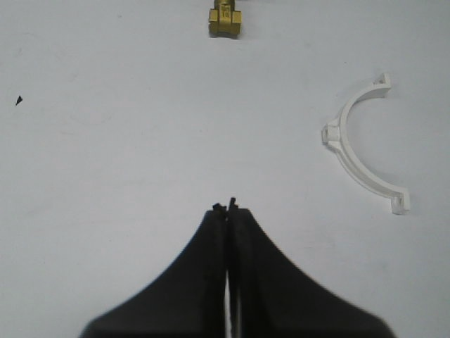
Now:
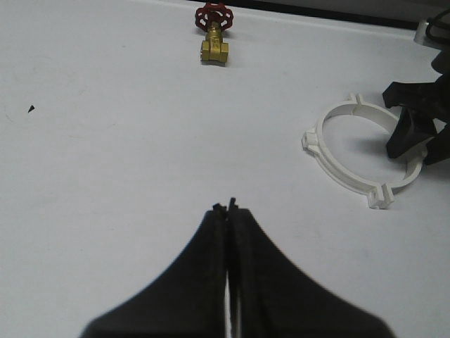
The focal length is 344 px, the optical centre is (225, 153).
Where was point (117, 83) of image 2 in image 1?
[112, 65]
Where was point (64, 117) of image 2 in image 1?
[55, 110]
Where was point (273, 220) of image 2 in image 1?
[283, 230]
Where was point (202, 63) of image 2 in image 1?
[211, 35]
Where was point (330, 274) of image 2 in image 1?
[342, 291]
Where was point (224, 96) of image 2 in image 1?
[235, 78]
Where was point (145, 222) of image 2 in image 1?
[145, 233]
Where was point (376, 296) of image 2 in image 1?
[391, 315]
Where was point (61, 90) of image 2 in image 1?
[51, 76]
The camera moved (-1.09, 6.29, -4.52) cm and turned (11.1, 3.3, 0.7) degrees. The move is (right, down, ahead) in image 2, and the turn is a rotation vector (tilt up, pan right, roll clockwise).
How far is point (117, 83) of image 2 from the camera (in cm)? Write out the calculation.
Same point in image 1: (112, 65)
Lens distortion: small
Corrected for the turn = (112, 65) rotated by (-11.1, -3.3, -0.7) degrees = (93, 134)
Disparity in y = 134 - 83 = 51 px
Pixels from centre = 134 - 153 = -19 px
Depth = (focal length * move down - pixels from centre * move ahead) / disparity = (344 * 6.29 - (-19) * (-4.52)) / 51 = (2163.76 - 85.88) / 51 = 2077.88 / 51 = 40.7 cm
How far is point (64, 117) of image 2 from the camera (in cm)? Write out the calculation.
Same point in image 1: (55, 110)
Lens distortion: small
Corrected for the turn = (55, 110) rotated by (-11.1, -3.3, -0.7) degrees = (30, 179)
Disparity in y = 179 - 117 = 62 px
Pixels from centre = 179 - 153 = 26 px
Depth = (focal length * move down - pixels from centre * move ahead) / disparity = (344 * 6.29 - 26 * (-4.52)) / 62 = (2163.76 - (-117.52)) / 62 = 2281.28 / 62 = 36.8 cm
